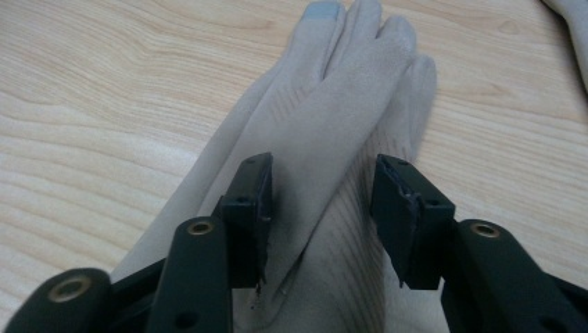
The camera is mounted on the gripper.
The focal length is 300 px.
Could you estimate how far the surface at (545,75) is from the camera?
About 0.159 m.
What's the camera depth reading for the surface at (398,60)?
About 0.127 m.
Between the surface at (398,60) and the surface at (425,278), how far is it?
About 0.093 m.
What's the z-distance of the surface at (487,113) from the camera?
About 0.143 m.
Where along the depth axis is the surface at (559,194), counting from the camera?
About 0.121 m.
